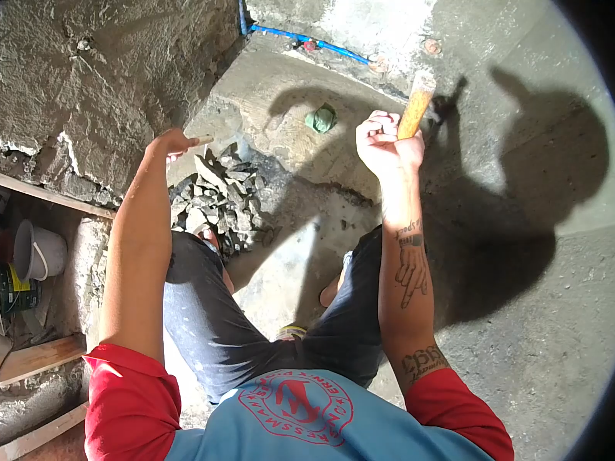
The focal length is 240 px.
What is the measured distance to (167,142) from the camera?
0.36m

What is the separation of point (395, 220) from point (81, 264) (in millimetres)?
1075

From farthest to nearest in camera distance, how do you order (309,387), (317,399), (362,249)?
(362,249) > (309,387) > (317,399)

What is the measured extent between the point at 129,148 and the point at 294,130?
585 millimetres

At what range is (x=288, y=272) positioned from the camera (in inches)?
31.18

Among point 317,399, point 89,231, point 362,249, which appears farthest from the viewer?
point 89,231

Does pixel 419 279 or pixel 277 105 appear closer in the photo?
pixel 419 279

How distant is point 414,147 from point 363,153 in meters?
0.08

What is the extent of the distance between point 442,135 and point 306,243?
696 mm

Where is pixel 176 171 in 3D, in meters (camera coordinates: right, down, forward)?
(-0.495, -0.235, 0.787)

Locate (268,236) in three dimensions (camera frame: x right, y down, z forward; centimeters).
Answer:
(-12.9, 2.1, 78.4)

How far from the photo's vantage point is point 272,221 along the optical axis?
2.642 feet

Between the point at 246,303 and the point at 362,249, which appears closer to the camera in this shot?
the point at 362,249

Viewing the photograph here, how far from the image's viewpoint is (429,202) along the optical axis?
2.618 ft

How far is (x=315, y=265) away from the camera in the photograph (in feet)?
2.63

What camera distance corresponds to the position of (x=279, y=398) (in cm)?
29.9

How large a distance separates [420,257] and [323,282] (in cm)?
51.3

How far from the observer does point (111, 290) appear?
17.1 cm

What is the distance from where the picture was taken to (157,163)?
320 mm

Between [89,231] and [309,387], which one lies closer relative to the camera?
[309,387]

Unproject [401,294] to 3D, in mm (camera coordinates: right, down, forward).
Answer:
(134, 88, 307)

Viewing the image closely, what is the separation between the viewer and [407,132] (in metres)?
0.31

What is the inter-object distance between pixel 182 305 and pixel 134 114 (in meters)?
0.62
